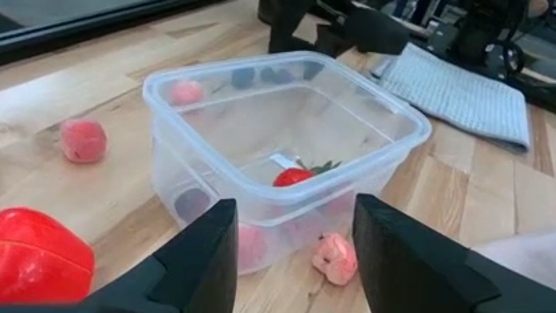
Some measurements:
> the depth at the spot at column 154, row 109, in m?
Depth: 0.236 m.
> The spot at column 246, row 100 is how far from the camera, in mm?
About 321 mm from the camera.
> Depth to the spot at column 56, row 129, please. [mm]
I'd estimate 322 mm.
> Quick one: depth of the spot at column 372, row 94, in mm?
Approximately 332 mm.
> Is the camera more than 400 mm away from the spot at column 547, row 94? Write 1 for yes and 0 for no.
1
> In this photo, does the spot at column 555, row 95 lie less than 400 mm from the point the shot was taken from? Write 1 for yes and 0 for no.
0
